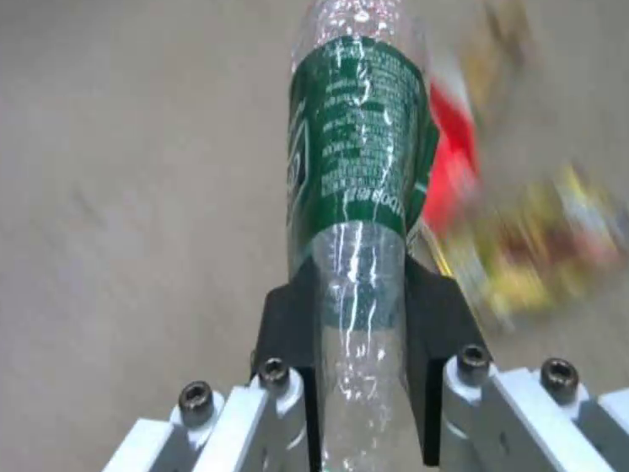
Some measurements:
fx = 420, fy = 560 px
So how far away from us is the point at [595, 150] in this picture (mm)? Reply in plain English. The picture puts the point at [595, 150] at a depth of 461 mm.
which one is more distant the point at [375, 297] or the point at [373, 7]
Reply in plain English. Between the point at [375, 297] and the point at [373, 7], the one lying at greater depth is the point at [373, 7].
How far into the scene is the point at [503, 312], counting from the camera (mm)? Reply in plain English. The point at [503, 312] sits 321 mm from the camera.
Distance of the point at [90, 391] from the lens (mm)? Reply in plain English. The point at [90, 391] is at a depth of 300 mm.
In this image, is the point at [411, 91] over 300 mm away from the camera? No.
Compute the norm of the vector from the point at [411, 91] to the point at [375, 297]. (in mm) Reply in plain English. The point at [375, 297] lies at a distance from the point at [411, 91] of about 54 mm.
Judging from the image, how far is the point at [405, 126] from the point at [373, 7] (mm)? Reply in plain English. The estimated distance from the point at [373, 7] to the point at [405, 126] is 32 mm.
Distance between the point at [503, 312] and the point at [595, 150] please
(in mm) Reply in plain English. The point at [595, 150] lies at a distance from the point at [503, 312] of about 251 mm.
